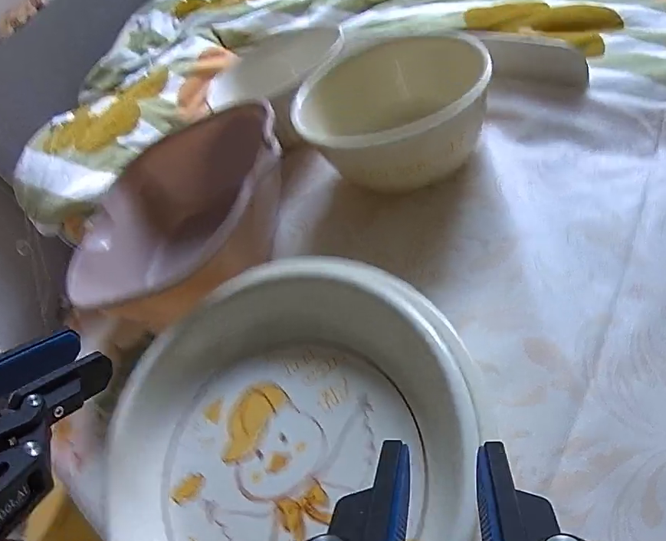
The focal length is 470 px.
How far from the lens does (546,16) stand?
25.04 inches

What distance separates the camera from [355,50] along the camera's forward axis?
0.936ft

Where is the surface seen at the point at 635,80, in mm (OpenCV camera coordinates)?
(364, -261, 477)

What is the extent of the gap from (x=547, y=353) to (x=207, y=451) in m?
0.160

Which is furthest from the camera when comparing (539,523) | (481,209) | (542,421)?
(481,209)

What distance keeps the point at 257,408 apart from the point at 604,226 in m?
0.189

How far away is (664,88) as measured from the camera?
18.18 inches

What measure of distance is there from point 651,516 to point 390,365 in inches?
4.75

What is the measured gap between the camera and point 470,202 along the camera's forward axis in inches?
9.81

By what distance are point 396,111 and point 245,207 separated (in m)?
0.128

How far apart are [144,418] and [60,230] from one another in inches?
33.59

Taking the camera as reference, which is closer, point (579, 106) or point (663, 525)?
point (663, 525)

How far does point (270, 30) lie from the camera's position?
959 millimetres

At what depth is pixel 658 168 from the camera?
212mm

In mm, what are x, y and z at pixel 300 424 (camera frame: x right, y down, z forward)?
(-15, 64, 191)

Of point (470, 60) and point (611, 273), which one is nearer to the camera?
point (611, 273)

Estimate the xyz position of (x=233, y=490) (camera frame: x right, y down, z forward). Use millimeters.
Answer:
(-47, 93, 187)

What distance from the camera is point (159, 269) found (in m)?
0.332

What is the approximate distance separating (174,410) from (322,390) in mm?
79

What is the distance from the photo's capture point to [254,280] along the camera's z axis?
0.702 feet

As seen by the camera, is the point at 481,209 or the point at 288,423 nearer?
the point at 288,423

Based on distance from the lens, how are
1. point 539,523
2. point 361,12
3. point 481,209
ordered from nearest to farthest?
point 539,523, point 481,209, point 361,12

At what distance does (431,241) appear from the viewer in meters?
0.244
